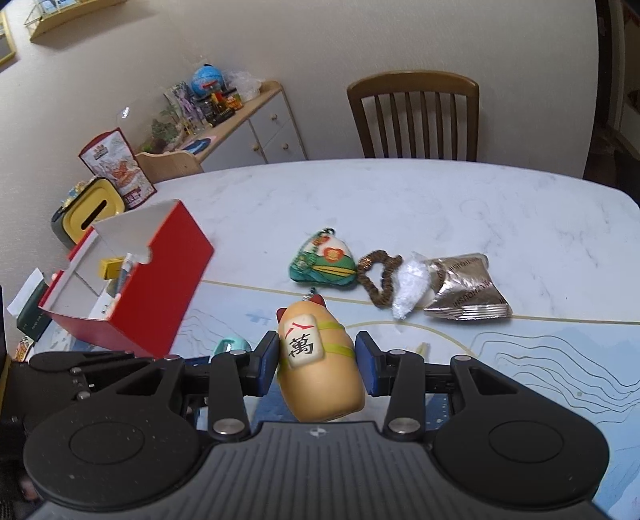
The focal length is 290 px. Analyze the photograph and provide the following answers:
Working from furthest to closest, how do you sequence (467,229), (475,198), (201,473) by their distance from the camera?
(475,198) > (467,229) > (201,473)

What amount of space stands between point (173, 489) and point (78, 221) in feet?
2.537

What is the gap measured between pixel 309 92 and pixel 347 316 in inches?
41.24

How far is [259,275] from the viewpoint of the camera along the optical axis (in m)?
0.402

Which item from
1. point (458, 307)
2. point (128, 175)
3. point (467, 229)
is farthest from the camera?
point (128, 175)

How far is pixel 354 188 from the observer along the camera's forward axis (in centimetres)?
47.3

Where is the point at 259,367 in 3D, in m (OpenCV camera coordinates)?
(-0.020, 0.034, 0.096)

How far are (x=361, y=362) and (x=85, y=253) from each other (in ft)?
1.917

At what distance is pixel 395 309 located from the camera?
0.294 m

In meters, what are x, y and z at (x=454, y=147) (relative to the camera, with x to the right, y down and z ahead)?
(0.486, -0.419, 0.920)

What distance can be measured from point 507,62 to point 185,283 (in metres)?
1.153

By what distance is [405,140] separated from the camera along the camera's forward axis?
100.6 centimetres

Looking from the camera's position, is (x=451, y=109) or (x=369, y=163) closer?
(x=369, y=163)

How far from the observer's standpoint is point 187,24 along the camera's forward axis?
0.869m

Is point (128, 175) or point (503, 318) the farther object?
point (128, 175)

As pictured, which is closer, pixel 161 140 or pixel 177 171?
pixel 177 171

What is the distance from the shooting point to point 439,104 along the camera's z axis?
0.844 metres

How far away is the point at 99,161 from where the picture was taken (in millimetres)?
604

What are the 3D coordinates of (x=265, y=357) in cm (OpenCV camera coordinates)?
(-1.9, 3.3, 10.6)

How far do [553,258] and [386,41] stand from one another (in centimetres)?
93.0

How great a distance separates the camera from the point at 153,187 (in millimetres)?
712

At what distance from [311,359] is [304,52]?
1.157m

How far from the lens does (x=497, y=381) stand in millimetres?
71
